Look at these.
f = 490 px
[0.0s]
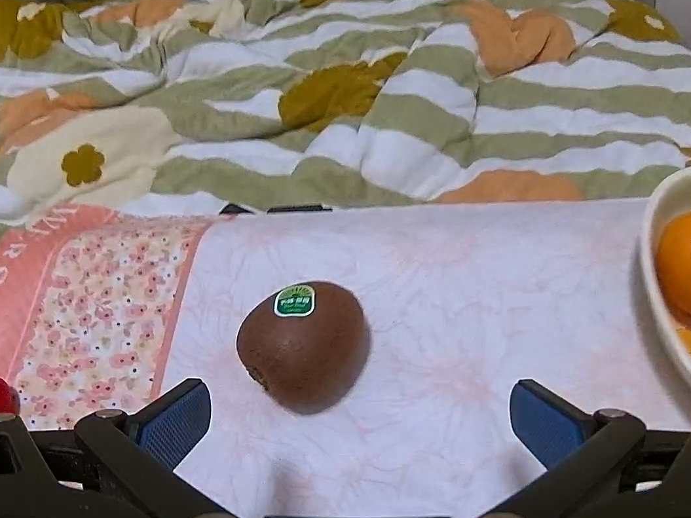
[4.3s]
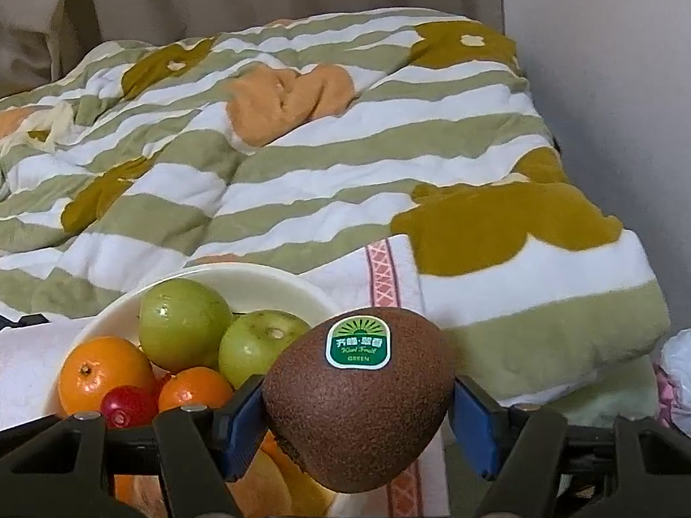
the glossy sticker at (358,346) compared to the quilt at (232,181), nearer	The glossy sticker.
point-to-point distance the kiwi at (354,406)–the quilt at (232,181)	653 millimeters.
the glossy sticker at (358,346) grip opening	18 millimeters.
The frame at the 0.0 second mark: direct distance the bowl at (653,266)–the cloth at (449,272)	115 millimeters.
